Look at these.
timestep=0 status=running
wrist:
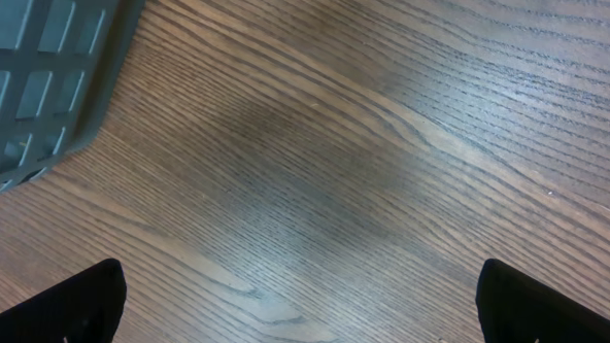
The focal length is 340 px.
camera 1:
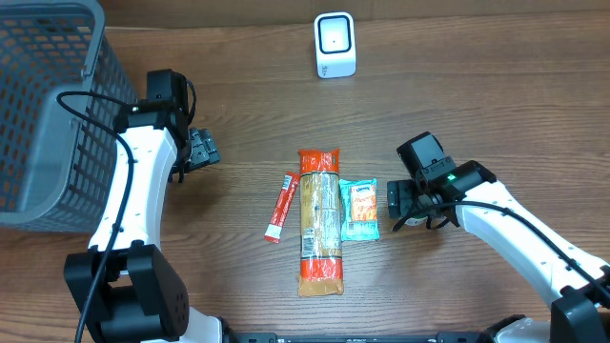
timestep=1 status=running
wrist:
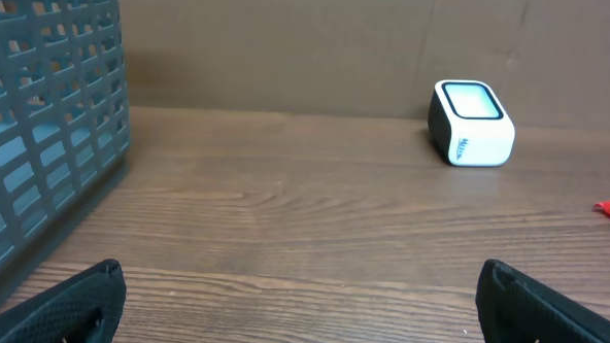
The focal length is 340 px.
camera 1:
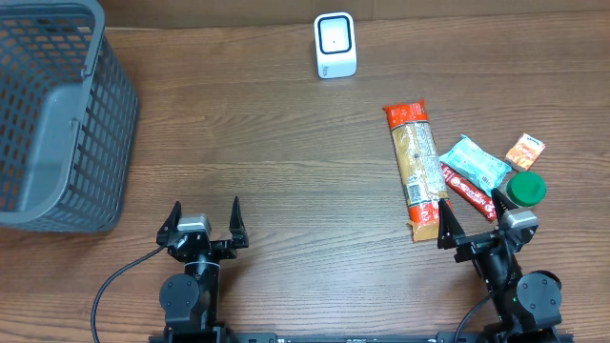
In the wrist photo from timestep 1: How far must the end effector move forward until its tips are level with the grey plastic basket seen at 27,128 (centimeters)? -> Estimated 17 centimeters.
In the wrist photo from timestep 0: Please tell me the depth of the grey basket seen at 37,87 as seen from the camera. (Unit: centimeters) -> Its depth is about 17 centimeters.
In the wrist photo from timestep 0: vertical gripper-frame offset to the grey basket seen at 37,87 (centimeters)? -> Jog 3 centimeters up.
